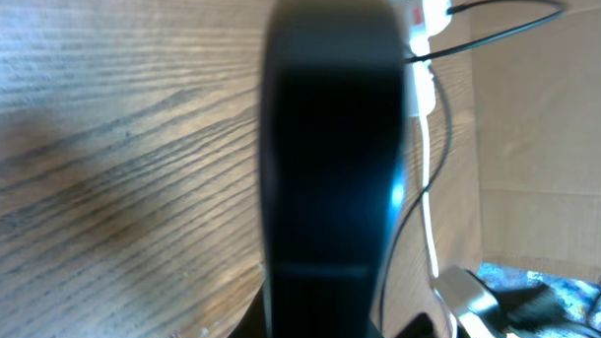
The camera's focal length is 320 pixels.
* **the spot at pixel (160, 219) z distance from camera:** 17.8 centimetres
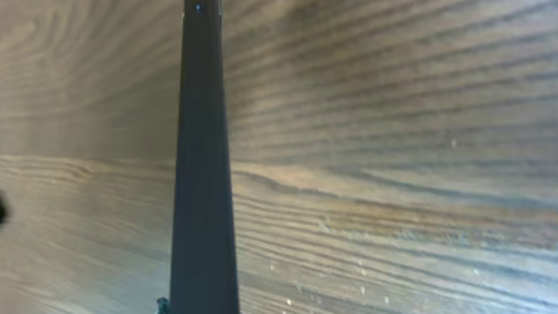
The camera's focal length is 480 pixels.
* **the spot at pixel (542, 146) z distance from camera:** 18.9 centimetres
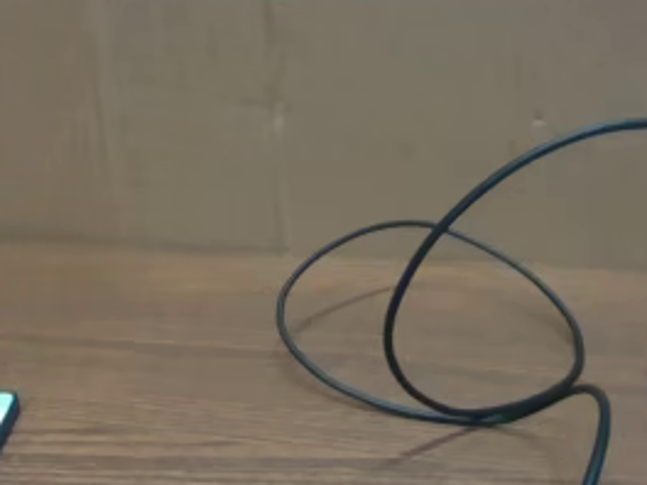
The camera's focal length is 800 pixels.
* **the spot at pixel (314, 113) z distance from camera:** 60.8 centimetres
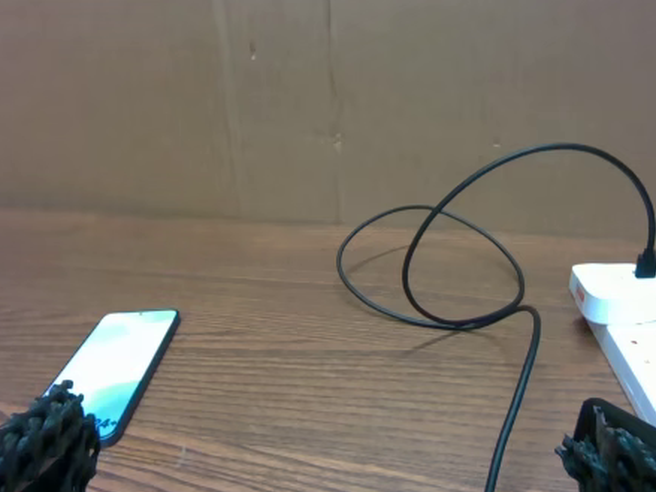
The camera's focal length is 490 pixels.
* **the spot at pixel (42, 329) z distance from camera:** 47.1 centimetres
